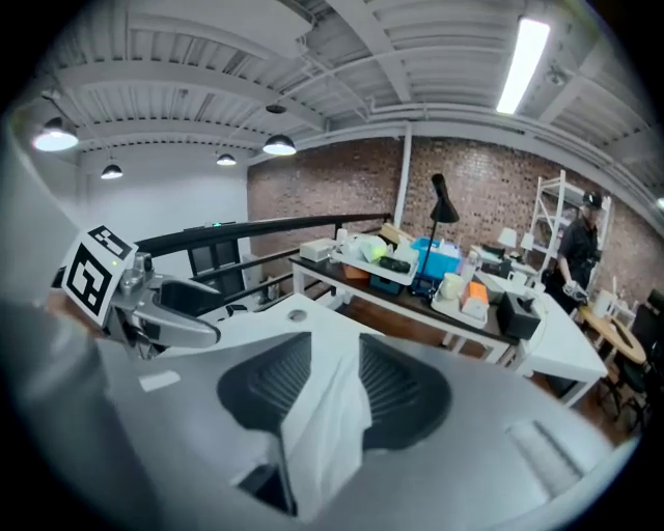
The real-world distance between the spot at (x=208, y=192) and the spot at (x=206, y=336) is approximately 6.163 metres.
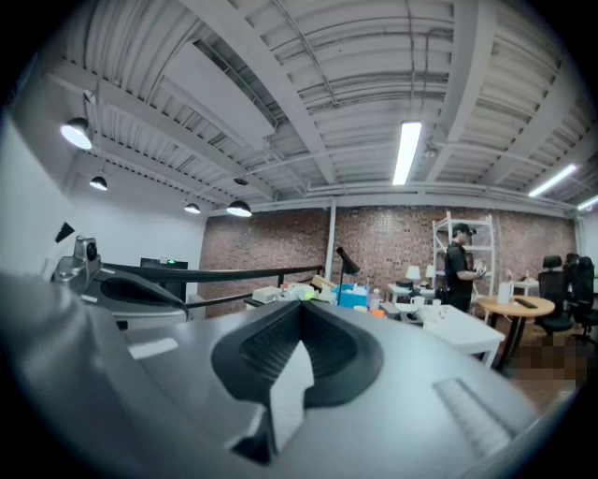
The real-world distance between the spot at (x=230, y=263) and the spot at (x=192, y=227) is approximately 2.572 metres.
